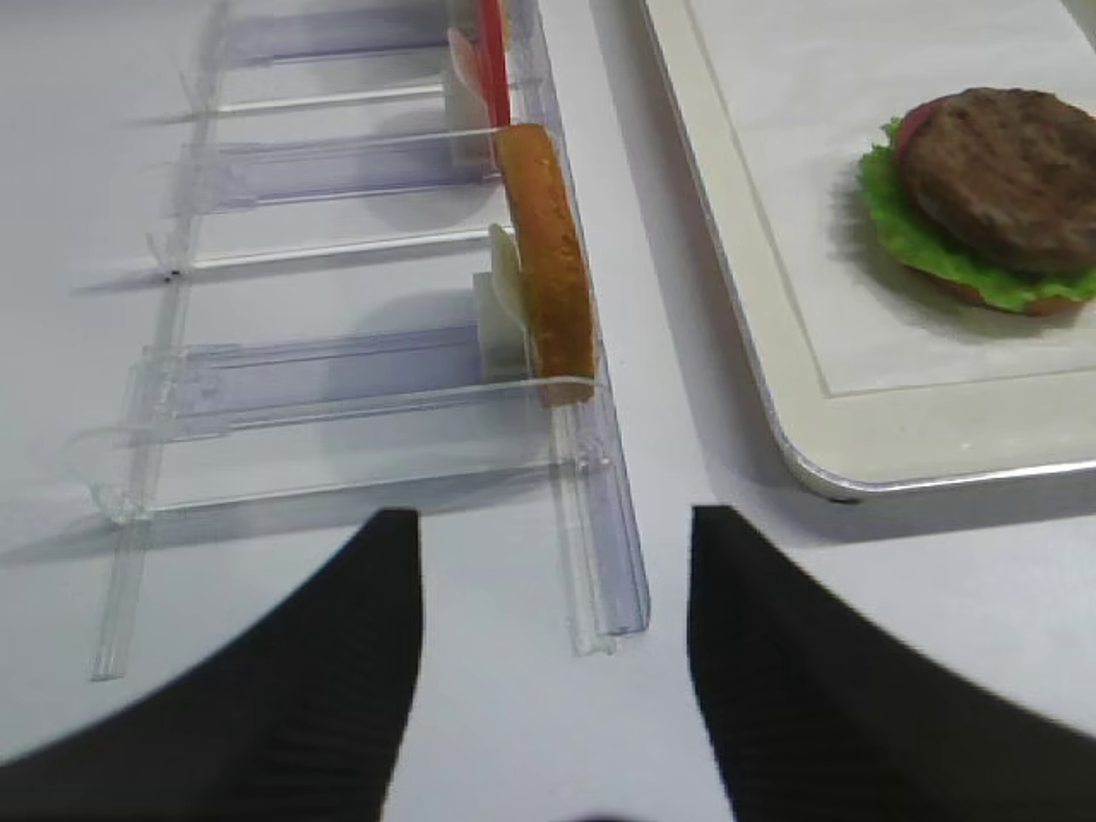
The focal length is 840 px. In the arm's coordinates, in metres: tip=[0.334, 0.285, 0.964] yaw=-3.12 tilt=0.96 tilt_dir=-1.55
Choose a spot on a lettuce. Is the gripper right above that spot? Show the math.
Lettuce: pixel (911, 238)
Where the gripper would land: (549, 773)
Offset right in the picture ≈ 0.163 m
Offset up in the picture ≈ 0.210 m
Picture right, in the arm's axes = (cos(yaw), sin(yaw)) = (cos(-3.12), sin(-3.12)) = (-1.000, -0.022)
Picture up, in the arm's axes = (-sin(yaw), cos(yaw)) = (0.022, -1.000)
Move = offset right · picture right + offset up · picture up = 0.163 · (-1.000, -0.022) + 0.210 · (0.022, -1.000) = (-0.158, -0.214) m
Goal = tip + move = (0.334, 0.285) + (-0.158, -0.214) = (0.176, 0.071) m
Length of the move = √((-0.158)² + (-0.214)²) = 0.266 m
Lined up (within 0.02 m)? 0.266 ≥ 0.02, so no
